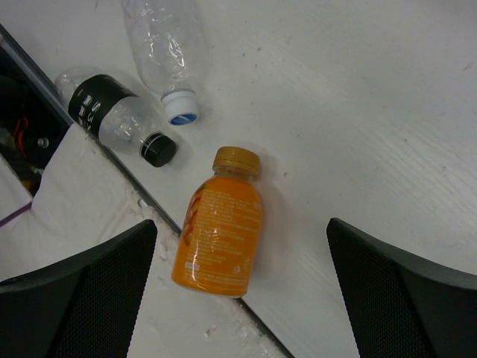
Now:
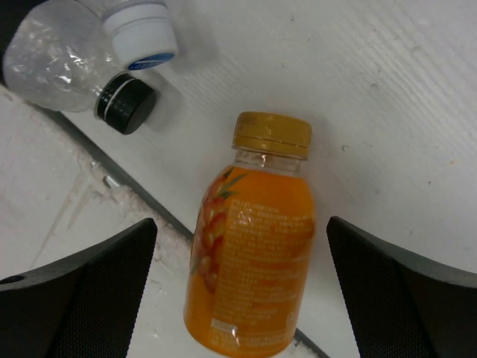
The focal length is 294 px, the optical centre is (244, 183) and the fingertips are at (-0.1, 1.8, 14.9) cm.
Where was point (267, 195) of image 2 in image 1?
[225, 187]
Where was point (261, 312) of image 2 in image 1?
[215, 256]
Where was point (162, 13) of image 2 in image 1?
[191, 95]
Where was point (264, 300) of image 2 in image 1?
[217, 248]
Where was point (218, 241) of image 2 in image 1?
[194, 213]
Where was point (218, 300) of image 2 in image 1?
[190, 249]
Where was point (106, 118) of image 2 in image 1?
[145, 156]
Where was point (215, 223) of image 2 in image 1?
[194, 204]
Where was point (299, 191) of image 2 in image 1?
[246, 189]
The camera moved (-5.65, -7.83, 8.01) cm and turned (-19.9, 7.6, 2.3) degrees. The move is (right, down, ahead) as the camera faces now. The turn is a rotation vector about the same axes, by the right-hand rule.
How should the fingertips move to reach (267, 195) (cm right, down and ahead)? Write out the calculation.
In image 1: (225, 187)
Lens distortion: small
Corrected for the turn = (225, 187) rotated by (19.9, -7.6, -2.3) degrees = (181, 82)
Shift in y = 82 - 195 = -113 px
Pixels from centre = 82 - 183 = -101 px
Depth = (focal length * move down - pixels from centre * move ahead) / shift = (294 * (-7.83) - (-101) * 8.01) / (-113) = (-2302.02 - (-809.01)) / (-113) = -1493.01 / (-113) = 13.2 cm
Right of the camera = (x - centre x) * depth / focal length = (267 - 244) * 13.2 / 294 = 1.0 cm
Down from the camera = (y - centre y) * depth / focal length = (195 - 183) * 13.2 / 294 = 0.5 cm
Offset = (right, down, depth) - fingertips = (1.0, 0.5, 13.2) - (-0.1, 1.8, 14.9) = (1.1, -1.3, -1.7) cm
Between the fingers? no
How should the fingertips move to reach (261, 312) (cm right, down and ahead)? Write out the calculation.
In image 1: (215, 256)
Lens distortion: small
Corrected for the turn = (215, 256) rotated by (19.9, -7.6, -2.3) degrees = (177, 155)
Shift in y = 155 - 312 = -157 px
Pixels from centre = 155 - 183 = -28 px
Depth = (focal length * move down - pixels from centre * move ahead) / shift = (294 * (-7.83) - (-28) * 8.01) / (-157) = (-2302.02 - (-224.28)) / (-157) = -2077.74 / (-157) = 13.2 cm
Right of the camera = (x - centre x) * depth / focal length = (261 - 244) * 13.2 / 294 = 0.8 cm
Down from the camera = (y - centre y) * depth / focal length = (312 - 183) * 13.2 / 294 = 5.8 cm
Offset = (right, down, depth) - fingertips = (0.8, 5.8, 13.2) - (-0.1, 1.8, 14.9) = (0.9, 4.0, -1.7) cm
Between the fingers? maybe
